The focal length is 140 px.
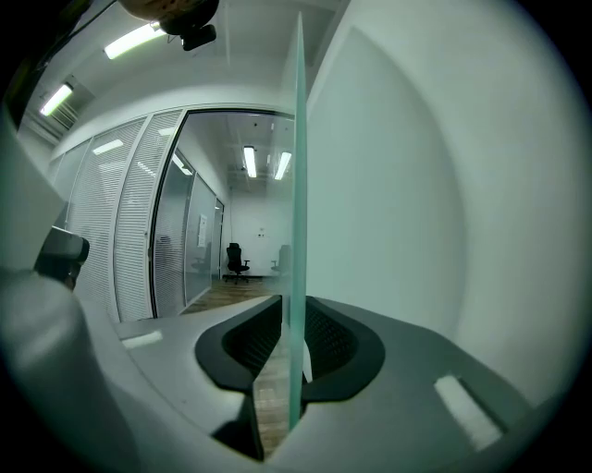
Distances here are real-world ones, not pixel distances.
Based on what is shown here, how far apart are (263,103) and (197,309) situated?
2.73 meters

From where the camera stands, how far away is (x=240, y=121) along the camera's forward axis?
2235 mm

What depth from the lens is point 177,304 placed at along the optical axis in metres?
1.42

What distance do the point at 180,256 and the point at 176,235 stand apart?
320 millimetres

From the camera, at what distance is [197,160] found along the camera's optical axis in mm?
1839

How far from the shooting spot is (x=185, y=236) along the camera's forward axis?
1.74 metres

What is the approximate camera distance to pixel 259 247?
3883 mm

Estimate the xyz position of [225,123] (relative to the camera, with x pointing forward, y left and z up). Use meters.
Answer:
(2.208, 1.412, 2.178)

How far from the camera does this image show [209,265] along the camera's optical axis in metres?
2.67

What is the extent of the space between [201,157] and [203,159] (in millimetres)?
84

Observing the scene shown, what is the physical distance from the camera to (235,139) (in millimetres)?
2652

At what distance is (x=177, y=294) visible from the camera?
1.45 metres

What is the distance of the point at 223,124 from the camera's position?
2.22 m

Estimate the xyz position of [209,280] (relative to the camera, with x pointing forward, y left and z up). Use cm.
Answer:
(263.7, 185.3, -105.4)

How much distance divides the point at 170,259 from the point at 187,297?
762 mm

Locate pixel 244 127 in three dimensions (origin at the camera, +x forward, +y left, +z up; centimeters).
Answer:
(239.9, 105.2, 214.5)
